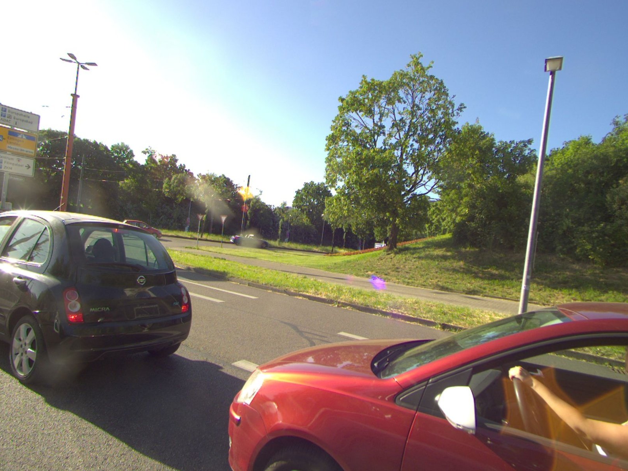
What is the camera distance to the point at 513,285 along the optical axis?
16.6 meters

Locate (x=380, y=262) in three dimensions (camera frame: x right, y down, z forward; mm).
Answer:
(3869, 1550, 22843)

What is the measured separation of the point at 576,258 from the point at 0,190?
7339cm

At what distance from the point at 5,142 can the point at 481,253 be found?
25.3 metres

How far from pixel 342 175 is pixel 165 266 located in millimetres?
19837

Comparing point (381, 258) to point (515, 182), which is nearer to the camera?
point (515, 182)

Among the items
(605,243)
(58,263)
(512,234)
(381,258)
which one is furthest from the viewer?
(381,258)

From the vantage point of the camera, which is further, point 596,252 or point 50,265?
point 596,252

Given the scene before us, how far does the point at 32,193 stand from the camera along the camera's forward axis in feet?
209

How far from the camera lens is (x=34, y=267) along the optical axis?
11.4ft

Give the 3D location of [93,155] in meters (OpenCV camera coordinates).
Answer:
(-36.43, -12.78, 62.63)

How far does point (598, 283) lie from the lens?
1590cm

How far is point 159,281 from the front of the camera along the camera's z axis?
12.9 feet

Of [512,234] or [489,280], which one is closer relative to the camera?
[489,280]

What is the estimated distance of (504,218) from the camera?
20678mm

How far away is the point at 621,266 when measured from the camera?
17.0m

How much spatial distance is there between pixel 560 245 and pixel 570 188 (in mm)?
2884

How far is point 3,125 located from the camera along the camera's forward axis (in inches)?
754

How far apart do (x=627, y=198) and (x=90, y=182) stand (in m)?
65.7

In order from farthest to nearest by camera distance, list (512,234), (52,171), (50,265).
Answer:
(52,171) > (512,234) > (50,265)

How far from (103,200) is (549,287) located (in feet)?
230

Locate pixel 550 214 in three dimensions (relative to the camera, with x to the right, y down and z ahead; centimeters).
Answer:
(1154, -99, 1958)

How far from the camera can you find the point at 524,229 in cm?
1945
